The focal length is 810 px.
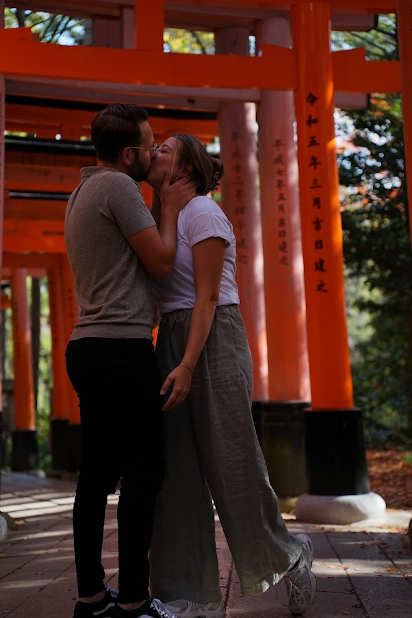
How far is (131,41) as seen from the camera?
6.65 metres

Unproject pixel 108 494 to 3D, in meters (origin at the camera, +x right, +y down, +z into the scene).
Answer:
(-0.33, 0.63, 2.75)

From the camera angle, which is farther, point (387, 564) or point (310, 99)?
point (310, 99)

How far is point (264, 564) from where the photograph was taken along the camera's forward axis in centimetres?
273

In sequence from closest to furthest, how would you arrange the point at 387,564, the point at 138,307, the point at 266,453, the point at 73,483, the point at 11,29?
the point at 138,307 < the point at 387,564 < the point at 11,29 < the point at 266,453 < the point at 73,483

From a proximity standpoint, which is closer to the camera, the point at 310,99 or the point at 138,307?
the point at 138,307

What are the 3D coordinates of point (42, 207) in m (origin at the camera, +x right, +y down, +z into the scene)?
(-2.35, -1.46, 11.61)

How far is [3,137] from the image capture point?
6.21 meters

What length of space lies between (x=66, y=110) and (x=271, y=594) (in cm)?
724

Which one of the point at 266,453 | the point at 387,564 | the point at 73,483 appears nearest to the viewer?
the point at 387,564

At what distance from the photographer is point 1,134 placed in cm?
605

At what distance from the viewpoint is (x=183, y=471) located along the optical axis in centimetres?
277

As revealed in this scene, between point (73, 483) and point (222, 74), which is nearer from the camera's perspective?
point (222, 74)

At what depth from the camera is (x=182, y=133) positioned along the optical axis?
2.80 m

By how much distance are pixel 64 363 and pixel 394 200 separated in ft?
24.4

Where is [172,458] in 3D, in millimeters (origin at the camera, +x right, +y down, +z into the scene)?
(-114, 513, 2766)

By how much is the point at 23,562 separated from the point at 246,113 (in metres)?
4.90

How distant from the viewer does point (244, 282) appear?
7.79m

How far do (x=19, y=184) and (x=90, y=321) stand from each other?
7619mm

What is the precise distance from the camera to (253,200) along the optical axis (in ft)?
25.5

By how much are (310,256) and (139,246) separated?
3163 mm

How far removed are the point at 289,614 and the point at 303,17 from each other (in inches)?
167

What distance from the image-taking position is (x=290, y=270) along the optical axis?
681cm
